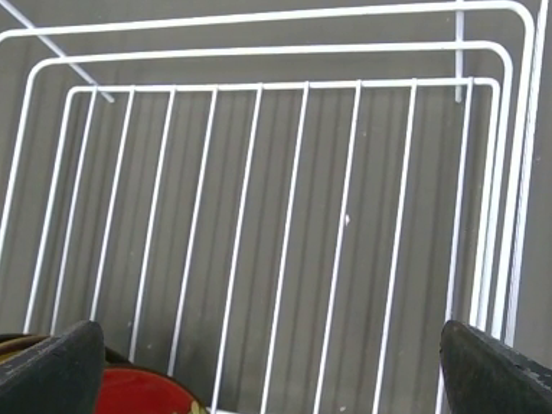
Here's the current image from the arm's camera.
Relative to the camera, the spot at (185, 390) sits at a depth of 0.295 metres.
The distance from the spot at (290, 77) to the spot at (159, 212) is 0.121 metres.
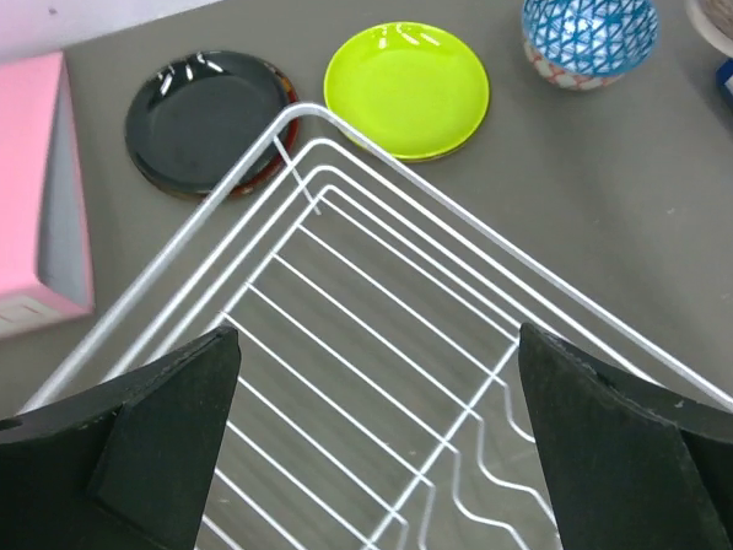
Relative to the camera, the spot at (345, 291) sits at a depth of 0.408 metres.
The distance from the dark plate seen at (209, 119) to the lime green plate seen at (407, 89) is 0.188 metres.
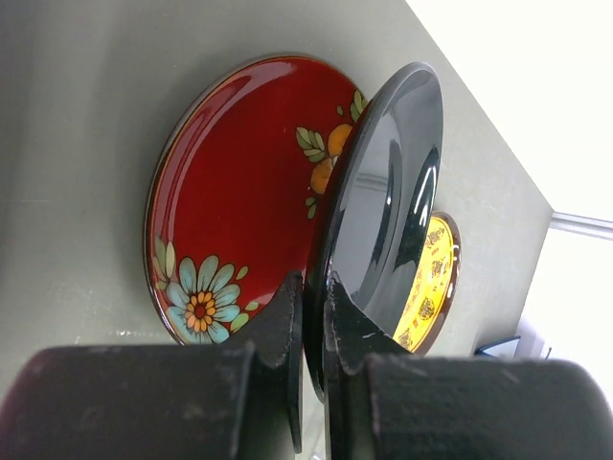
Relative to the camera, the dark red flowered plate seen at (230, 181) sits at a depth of 0.165 metres.
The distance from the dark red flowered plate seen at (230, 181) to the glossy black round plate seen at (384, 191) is 0.082 metres.
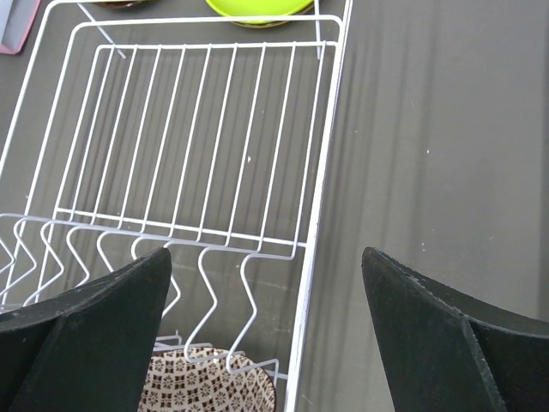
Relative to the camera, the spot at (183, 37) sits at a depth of 0.384 metres.
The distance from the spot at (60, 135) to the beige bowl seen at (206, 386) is 0.334 metres.
